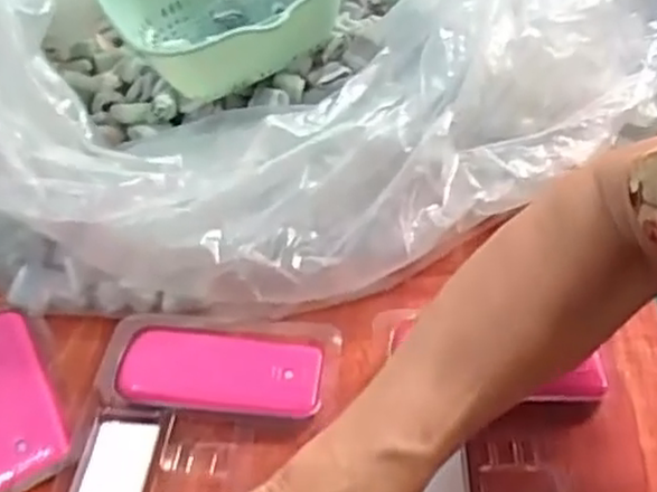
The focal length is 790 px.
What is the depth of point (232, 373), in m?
0.413
